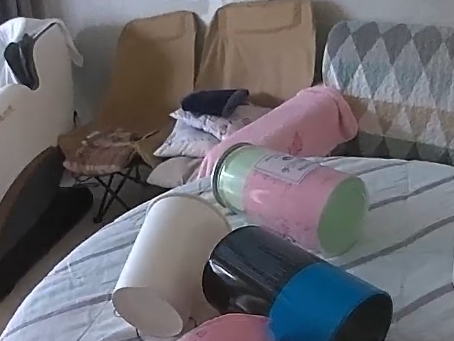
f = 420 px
Prompt: Viewing this photo on a small screen that starts at the top and scrolls down, which of the pink-and-green tumbler or the white paper cup at pixel (168, 269) comes into view last? Answer in JSON.
Response: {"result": "the white paper cup"}

Prompt: A laser rangefinder at the camera fires one pulse that strikes both the black-and-blue metal cup at pixel (298, 313) and the pink-and-green tumbler. Does the reflection off the black-and-blue metal cup at pixel (298, 313) come back earlier? Answer in JSON.
Response: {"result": "yes"}

Prompt: From the camera, which is not to the left of the other, the white paper cup at pixel (168, 269) or the black-and-blue metal cup at pixel (298, 313)? Answer in JSON.
Response: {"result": "the black-and-blue metal cup"}

Prompt: Which is nearer the right edge of the frame, the white paper cup at pixel (168, 269) or the pink-and-green tumbler? Answer in JSON.
Response: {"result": "the pink-and-green tumbler"}

Prompt: Suppose a sound pulse were emitted from the camera. Which would it hit later, the pink-and-green tumbler or the black-and-blue metal cup at pixel (298, 313)? Answer in JSON.
Response: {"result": "the pink-and-green tumbler"}

Prompt: If you guide a person facing the camera toward the black-and-blue metal cup at pixel (298, 313) by clock directions, with 12 straight ahead, is it closer to 9 o'clock or 3 o'clock? Answer in JSON.
Response: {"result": "9 o'clock"}

